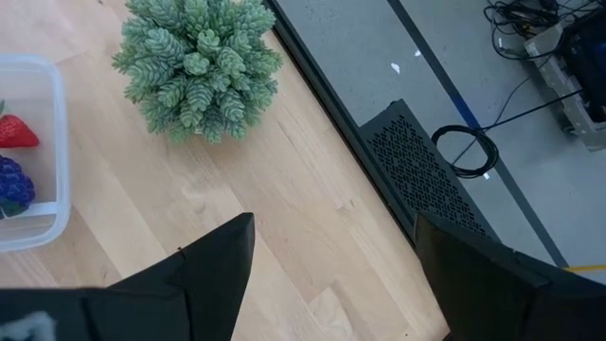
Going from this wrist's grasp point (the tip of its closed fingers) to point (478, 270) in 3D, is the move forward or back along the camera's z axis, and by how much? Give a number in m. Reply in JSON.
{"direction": "back", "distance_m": 0.038}

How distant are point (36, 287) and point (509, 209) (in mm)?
1869

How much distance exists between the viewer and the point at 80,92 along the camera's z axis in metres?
0.331

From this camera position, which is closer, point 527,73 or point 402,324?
point 402,324

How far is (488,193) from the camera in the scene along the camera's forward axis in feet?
5.144

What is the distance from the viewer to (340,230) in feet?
1.281

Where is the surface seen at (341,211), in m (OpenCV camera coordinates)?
(0.047, 0.051, 0.395)

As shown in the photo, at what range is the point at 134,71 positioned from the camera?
0.765 ft

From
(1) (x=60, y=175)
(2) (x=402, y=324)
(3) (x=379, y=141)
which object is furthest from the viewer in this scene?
(3) (x=379, y=141)

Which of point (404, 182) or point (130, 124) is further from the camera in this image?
point (404, 182)

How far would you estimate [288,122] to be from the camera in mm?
395

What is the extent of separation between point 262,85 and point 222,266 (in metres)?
0.245

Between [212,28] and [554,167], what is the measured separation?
2.116m

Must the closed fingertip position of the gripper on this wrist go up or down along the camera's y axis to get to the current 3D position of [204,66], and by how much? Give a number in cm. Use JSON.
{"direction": "up", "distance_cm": 10.1}

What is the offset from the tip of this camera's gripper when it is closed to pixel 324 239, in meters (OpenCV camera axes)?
(0.014, 0.065, 0.274)

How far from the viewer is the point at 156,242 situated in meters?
0.328

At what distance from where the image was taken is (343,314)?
374mm

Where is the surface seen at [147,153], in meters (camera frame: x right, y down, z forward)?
(-0.176, -0.021, 0.340)

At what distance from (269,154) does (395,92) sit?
127.1cm

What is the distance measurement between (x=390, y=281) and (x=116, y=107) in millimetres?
392

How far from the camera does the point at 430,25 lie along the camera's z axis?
1644 mm

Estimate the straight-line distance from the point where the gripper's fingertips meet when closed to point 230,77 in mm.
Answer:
190

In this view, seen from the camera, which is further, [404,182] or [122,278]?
[404,182]

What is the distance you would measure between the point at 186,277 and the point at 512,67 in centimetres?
220.3

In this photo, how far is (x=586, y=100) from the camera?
5.512 ft

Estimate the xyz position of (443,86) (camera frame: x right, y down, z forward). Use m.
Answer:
(0.727, -0.448, 1.593)

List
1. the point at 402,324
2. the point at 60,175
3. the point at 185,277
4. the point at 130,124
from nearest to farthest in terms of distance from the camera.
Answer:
the point at 185,277
the point at 60,175
the point at 130,124
the point at 402,324
